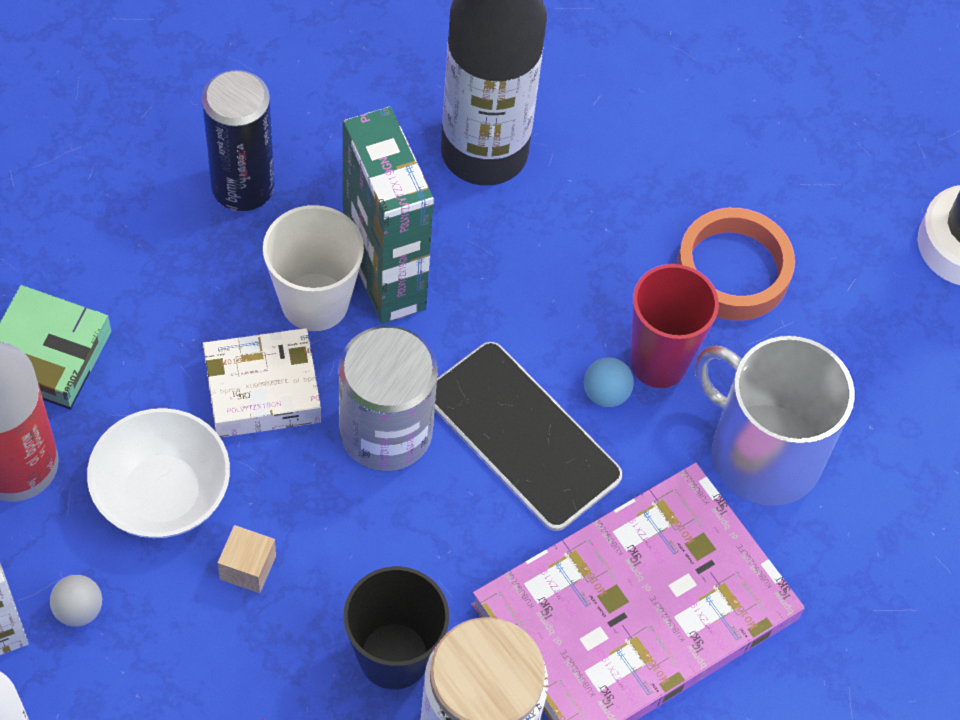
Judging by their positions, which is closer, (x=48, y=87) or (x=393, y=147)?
(x=393, y=147)

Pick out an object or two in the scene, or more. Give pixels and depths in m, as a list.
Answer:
- phone (524,436): 1.648 m
- mug (783,404): 1.673 m

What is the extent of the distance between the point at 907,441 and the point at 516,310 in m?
0.33

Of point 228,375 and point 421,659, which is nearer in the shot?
point 421,659

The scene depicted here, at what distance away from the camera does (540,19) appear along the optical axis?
1.61m

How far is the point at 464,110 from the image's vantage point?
168.3cm

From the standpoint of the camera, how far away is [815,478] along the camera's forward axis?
64.01 inches

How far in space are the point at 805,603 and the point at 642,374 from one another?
224mm

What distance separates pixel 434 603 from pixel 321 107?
1.627 ft

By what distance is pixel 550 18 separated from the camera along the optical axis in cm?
185.6

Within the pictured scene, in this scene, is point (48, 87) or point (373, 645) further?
point (48, 87)

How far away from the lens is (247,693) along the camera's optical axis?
1.54 m

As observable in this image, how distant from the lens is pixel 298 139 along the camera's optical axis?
1780 mm

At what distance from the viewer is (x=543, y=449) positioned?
5.394ft

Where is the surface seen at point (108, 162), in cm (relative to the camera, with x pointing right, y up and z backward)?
(-31.4, 16.7, -175.8)

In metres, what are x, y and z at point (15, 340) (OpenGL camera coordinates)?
(-0.366, 0.015, -1.641)

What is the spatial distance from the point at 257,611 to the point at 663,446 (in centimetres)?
34.8

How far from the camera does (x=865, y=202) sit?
5.845ft
